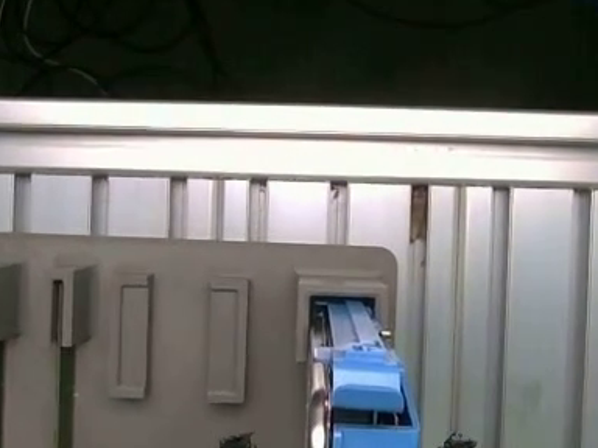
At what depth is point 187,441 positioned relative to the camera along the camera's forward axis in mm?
297

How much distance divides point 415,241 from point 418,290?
24mm

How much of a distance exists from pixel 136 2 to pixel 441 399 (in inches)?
41.03

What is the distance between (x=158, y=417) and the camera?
297 mm

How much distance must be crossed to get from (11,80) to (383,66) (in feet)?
2.306

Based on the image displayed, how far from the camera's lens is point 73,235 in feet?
0.983

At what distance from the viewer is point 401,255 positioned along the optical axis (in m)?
0.306

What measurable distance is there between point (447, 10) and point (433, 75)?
122 millimetres

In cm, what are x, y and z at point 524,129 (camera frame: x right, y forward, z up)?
(11.0, 30.0, 4.6)

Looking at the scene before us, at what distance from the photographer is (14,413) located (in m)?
0.299

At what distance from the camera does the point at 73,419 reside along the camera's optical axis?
300 millimetres

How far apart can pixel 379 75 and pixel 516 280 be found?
0.879 metres

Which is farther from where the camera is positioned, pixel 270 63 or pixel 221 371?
pixel 270 63

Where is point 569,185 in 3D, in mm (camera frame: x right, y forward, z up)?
(133, 302, 19)

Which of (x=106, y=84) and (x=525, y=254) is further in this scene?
(x=106, y=84)

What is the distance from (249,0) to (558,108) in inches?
23.66

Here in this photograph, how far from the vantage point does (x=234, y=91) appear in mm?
1139

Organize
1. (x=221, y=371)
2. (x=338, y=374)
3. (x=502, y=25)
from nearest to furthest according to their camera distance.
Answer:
1. (x=338, y=374)
2. (x=221, y=371)
3. (x=502, y=25)

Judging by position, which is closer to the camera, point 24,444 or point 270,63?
point 24,444

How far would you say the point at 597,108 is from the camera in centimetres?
112.5

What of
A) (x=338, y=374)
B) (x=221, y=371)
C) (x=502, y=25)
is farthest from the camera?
(x=502, y=25)

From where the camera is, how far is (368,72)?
1.129m

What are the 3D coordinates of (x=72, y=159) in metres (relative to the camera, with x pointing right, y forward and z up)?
(-0.113, 0.306, 0.032)
